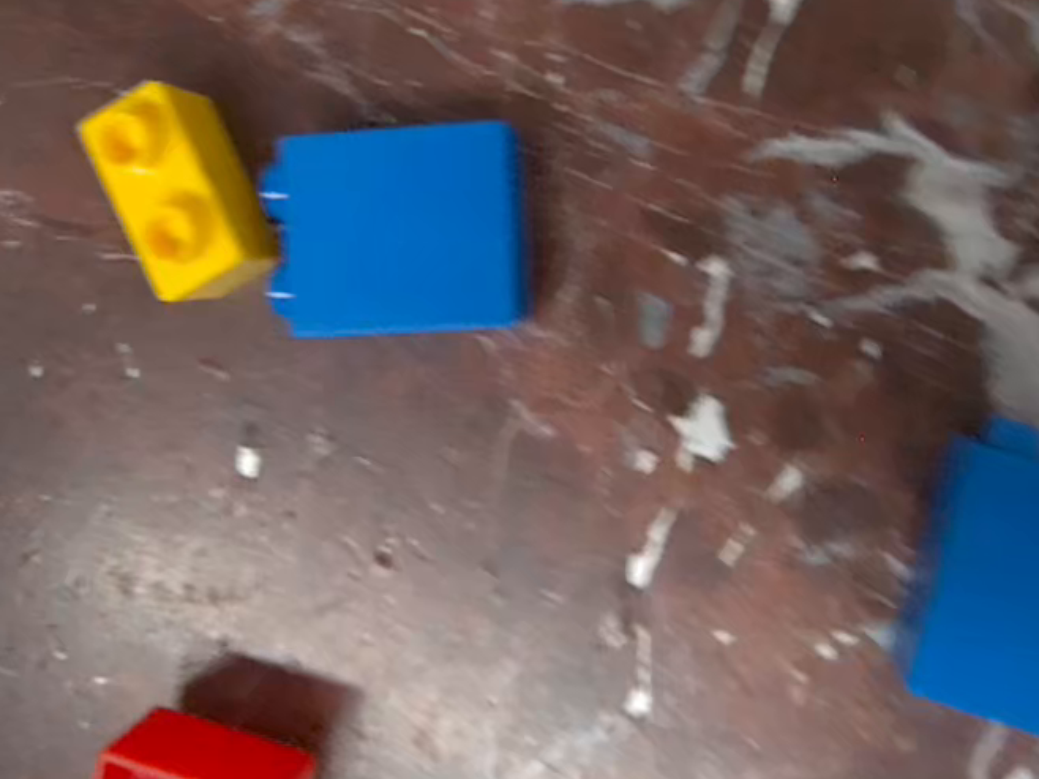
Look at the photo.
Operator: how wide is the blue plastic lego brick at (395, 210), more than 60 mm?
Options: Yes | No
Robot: No
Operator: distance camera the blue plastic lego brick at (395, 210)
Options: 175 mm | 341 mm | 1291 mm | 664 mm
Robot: 175 mm
